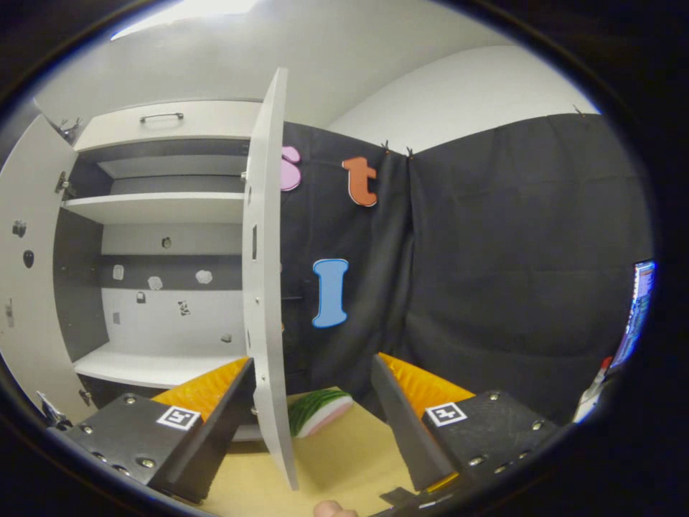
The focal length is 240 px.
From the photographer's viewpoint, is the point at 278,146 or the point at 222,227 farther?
the point at 222,227

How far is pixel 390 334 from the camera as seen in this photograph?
1.011 meters

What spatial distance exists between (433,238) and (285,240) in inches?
25.81

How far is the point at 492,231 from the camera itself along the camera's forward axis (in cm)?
78.9

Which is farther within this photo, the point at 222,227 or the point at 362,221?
the point at 362,221

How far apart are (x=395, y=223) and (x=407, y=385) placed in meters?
0.990

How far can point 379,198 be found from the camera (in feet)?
3.371

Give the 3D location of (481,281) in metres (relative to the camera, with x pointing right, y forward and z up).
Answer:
(0.548, 0.799, -0.099)

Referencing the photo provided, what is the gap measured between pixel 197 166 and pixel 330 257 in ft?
1.947

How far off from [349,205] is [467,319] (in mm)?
723

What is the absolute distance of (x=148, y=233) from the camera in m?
0.510

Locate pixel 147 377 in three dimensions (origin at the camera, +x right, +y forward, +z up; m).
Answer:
(-0.491, 0.350, -0.352)

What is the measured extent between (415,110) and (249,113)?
1.564 meters

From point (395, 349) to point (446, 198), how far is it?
0.844 m

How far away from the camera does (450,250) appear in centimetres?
92.9

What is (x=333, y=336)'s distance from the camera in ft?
2.864

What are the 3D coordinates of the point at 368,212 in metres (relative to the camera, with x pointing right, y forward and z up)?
(0.110, 0.997, 0.231)

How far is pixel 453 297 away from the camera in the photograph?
34.61 inches

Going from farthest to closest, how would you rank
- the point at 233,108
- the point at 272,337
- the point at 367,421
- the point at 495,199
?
the point at 495,199 → the point at 367,421 → the point at 233,108 → the point at 272,337

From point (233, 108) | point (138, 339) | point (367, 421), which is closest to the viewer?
point (233, 108)

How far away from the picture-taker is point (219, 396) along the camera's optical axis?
0.268ft

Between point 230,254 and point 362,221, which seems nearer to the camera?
point 230,254

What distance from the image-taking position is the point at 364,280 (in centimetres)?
96.1
